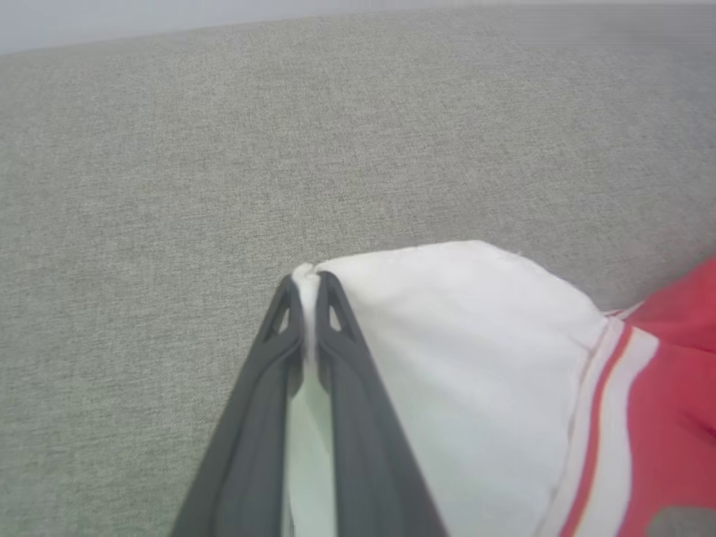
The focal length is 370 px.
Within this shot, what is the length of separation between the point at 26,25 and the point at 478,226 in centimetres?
47.1

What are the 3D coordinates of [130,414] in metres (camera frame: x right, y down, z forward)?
(-0.094, 0.061, 0.144)

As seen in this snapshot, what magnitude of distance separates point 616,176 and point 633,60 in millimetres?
140

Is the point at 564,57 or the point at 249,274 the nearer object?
the point at 249,274

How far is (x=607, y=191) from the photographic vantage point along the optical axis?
8.48 inches

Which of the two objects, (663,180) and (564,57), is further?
(564,57)

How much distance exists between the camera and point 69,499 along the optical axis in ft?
0.428

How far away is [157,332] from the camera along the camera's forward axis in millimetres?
159

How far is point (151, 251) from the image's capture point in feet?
0.580

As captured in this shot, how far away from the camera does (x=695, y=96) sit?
0.879ft

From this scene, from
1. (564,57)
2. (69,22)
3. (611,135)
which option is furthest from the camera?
(69,22)

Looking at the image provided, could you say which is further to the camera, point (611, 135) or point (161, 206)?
point (611, 135)

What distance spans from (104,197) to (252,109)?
0.105m

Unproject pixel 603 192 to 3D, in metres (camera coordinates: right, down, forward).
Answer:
(0.139, -0.043, 0.215)

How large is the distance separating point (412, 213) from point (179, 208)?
126mm

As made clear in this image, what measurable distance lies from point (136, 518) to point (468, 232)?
0.191m

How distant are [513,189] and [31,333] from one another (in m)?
0.256

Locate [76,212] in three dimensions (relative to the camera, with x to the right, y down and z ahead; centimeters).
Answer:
(-15.5, -3.1, 18.5)

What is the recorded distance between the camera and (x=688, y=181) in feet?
0.737

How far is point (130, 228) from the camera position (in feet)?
0.598

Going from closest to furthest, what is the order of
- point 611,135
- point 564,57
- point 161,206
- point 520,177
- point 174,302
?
point 174,302 → point 161,206 → point 520,177 → point 611,135 → point 564,57

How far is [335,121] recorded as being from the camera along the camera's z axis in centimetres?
22.8

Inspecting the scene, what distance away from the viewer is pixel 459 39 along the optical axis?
286 millimetres
